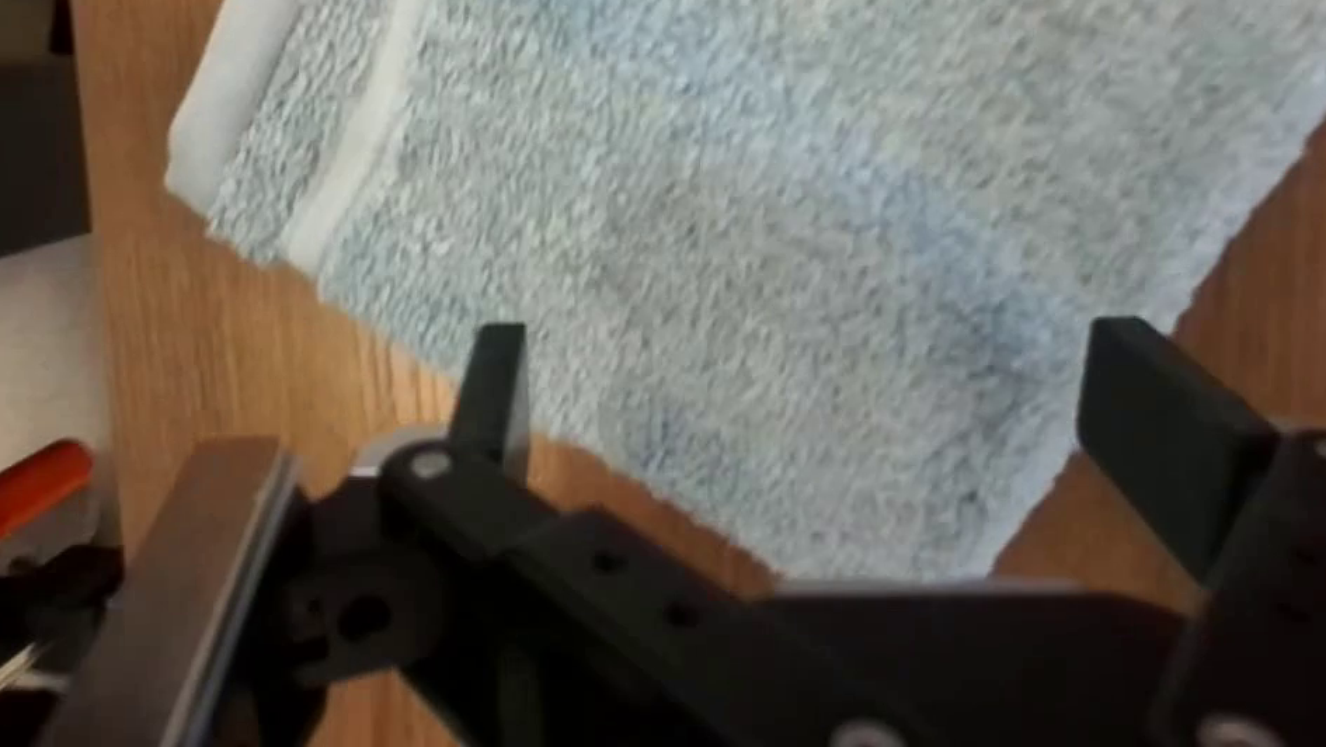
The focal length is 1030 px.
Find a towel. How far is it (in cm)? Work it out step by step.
Location: (751, 87)
Edges: (169, 158), (1298, 158)
Size in the image = 1298 - 169 = 1129 px
Real size ~ 21.6 cm
Distance from the camera = focal length * real size / size in the image = 1030 * 21.6 / 1129 = 19.7 cm
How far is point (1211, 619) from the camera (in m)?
0.082
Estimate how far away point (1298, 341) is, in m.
0.195
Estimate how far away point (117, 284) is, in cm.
24.3
